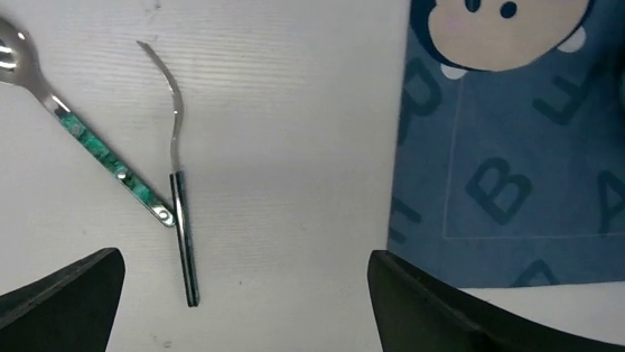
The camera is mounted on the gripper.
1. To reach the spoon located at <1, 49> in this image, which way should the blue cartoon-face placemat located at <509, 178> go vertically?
up
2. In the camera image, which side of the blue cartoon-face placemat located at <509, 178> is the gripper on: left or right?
left
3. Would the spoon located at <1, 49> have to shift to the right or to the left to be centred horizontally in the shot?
right
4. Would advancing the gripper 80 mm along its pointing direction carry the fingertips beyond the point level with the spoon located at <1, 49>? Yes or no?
no
